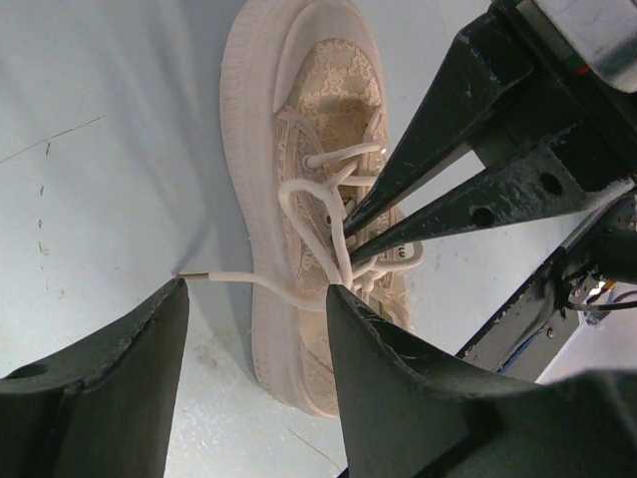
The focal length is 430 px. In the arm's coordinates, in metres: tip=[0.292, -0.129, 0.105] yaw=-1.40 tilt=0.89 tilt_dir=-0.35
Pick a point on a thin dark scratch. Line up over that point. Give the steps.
Thin dark scratch: at (74, 129)
Where the gripper would land: (159, 251)
Error right in the picture ≈ -0.040 m
Error up in the picture ≈ 0.064 m
Picture right, in the arm's axes = (cos(yaw), sin(yaw)) = (cos(-1.40), sin(-1.40)) = (0.170, -0.985)
Picture up, in the arm's axes = (-sin(yaw), cos(yaw)) = (0.985, 0.170)
Move = error right × picture right + error up × picture up = -0.040 × (0.170, -0.985) + 0.064 × (0.985, 0.170) = (0.056, 0.050) m
Goal = tip + move = (0.292, -0.129) + (0.056, 0.050) = (0.348, -0.079) m
Distance to move = √(0.056² + 0.050²) = 0.075 m
Lined up to begin with (within 0.02 m)? 0.075 ≥ 0.02, so no
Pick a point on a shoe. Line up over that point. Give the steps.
Shoe: at (303, 114)
Where the gripper would land: (159, 251)
Error right in the picture ≈ 0.072 m
Error up in the picture ≈ 0.074 m
Picture right, in the arm's axes = (cos(yaw), sin(yaw)) = (cos(-1.40), sin(-1.40)) = (0.170, -0.985)
Picture up, in the arm's axes = (-sin(yaw), cos(yaw)) = (0.985, 0.170)
Move = error right × picture right + error up × picture up = 0.072 × (0.170, -0.985) + 0.074 × (0.985, 0.170) = (0.085, -0.058) m
Goal = tip + move = (0.292, -0.129) + (0.085, -0.058) = (0.377, -0.187) m
Distance to move = √(0.085² + (-0.058)²) = 0.103 m
Lined up to begin with (within 0.02 m)? 0.103 ≥ 0.02, so no
